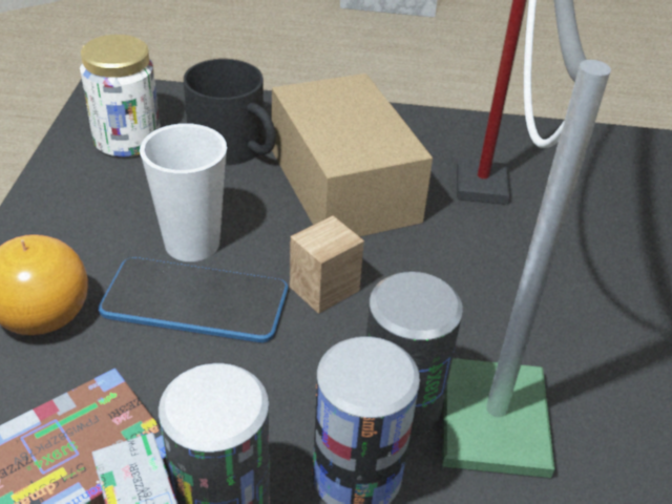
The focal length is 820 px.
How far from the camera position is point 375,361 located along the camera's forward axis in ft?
1.753

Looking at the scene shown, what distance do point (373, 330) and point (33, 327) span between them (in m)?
0.281

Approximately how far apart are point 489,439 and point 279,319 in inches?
8.36

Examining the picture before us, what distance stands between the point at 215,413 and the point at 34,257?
9.79 inches

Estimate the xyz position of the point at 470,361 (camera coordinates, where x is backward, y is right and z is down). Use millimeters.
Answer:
(-678, 112, 91)

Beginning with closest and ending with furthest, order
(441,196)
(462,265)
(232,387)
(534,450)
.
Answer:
(232,387)
(534,450)
(462,265)
(441,196)

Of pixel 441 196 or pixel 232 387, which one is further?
pixel 441 196

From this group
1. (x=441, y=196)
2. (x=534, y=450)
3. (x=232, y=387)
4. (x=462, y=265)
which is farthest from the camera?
(x=441, y=196)

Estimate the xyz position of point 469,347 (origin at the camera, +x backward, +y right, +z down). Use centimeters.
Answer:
(-71.0, 11.6, 8.3)

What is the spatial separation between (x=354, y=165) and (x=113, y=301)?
24.6 cm

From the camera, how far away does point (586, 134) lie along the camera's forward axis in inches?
18.18

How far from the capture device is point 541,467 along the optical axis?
1.991 ft

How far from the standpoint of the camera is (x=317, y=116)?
0.820 metres

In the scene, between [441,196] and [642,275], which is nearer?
[642,275]

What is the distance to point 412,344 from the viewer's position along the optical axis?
1.837 feet

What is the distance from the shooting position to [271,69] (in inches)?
111.66

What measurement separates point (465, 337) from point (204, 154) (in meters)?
0.289

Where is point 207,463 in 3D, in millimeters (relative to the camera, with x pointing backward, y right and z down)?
(-492, -76, 126)

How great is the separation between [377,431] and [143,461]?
145 millimetres

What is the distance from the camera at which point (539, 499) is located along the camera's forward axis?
60.2 cm

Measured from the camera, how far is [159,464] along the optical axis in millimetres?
505

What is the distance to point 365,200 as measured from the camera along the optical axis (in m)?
0.782
